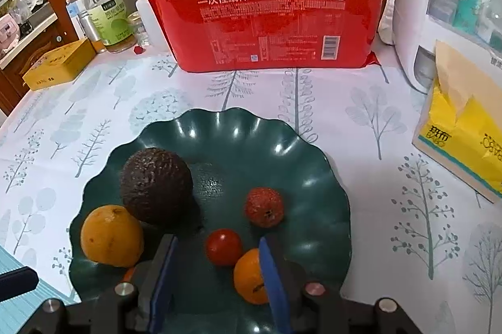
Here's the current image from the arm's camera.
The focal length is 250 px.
how far between the lychee near column 264, row 207 and the dark green scalloped plate near column 304, row 156
Use cm. A rough figure will do.
6 cm
Could you tell me the width of the small tomato? Use cm. A rough figure will do.
3 cm
Tell me which of the lychee and the mandarin is more distant from the lens.
the lychee
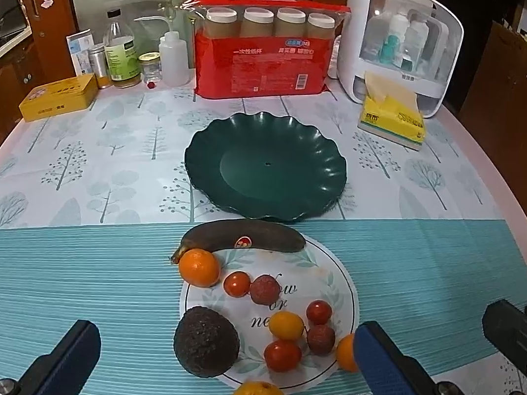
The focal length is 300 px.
how far between the empty dark green scalloped plate near column 264, row 166 and the white storage box near column 402, row 47
Use cm. A rough figure will do.
47 cm
Could you tell me the width of the dark avocado? Use cm. A rough figure will do.
6 cm
Tell me which of the empty dark green scalloped plate and the dark avocado is more distant from the lens.
the empty dark green scalloped plate
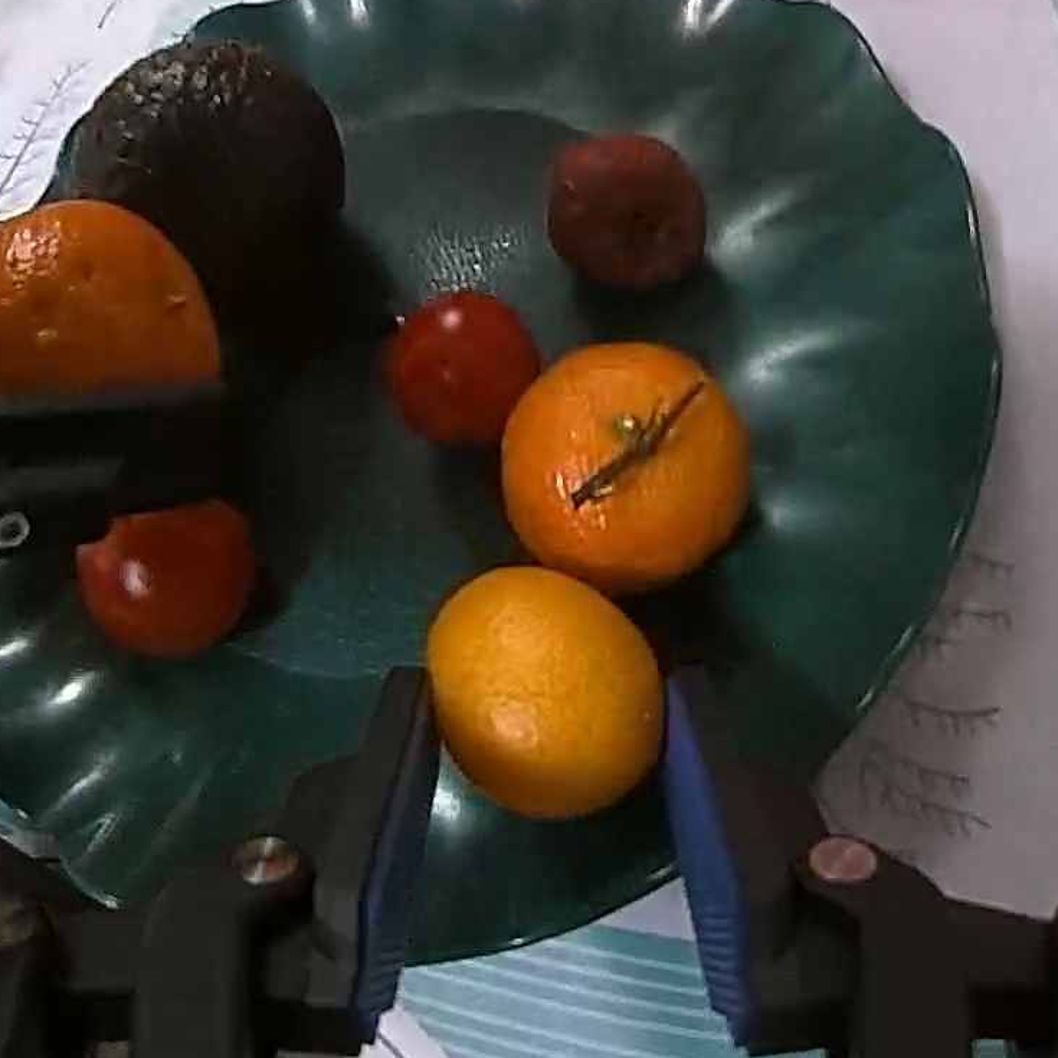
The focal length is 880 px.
Could you tell me the width of the smaller orange? Use cm. A rough figure will do.
3 cm
